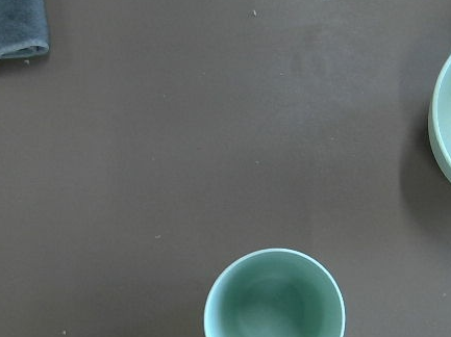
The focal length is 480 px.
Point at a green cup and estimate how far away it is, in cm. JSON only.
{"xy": [274, 311], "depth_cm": 34.1}
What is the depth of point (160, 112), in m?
0.366
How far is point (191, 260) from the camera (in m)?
0.350
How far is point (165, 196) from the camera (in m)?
0.357
